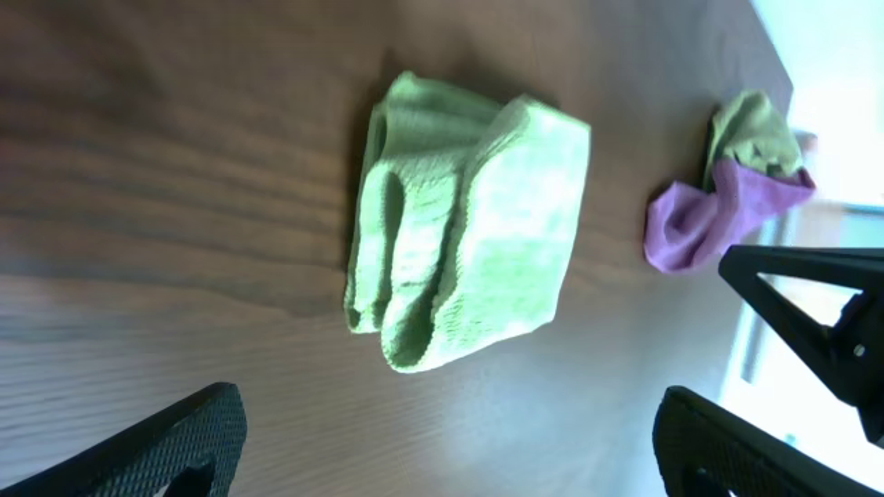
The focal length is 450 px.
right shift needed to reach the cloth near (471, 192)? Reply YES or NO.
YES
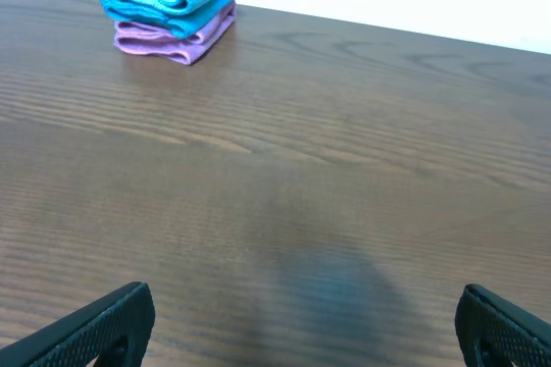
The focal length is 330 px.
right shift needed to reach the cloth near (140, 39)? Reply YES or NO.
NO
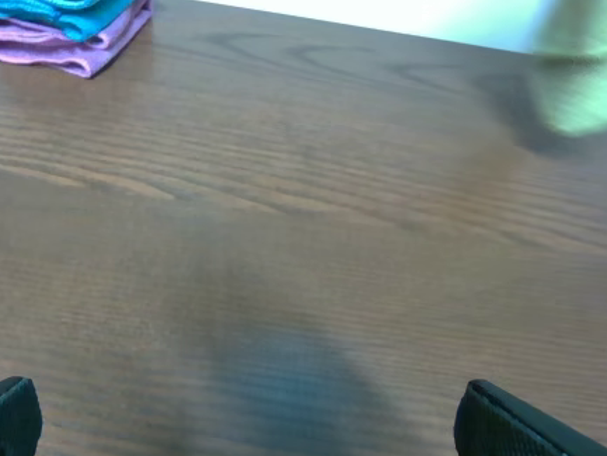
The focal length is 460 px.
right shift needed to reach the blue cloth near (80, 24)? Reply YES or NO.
NO
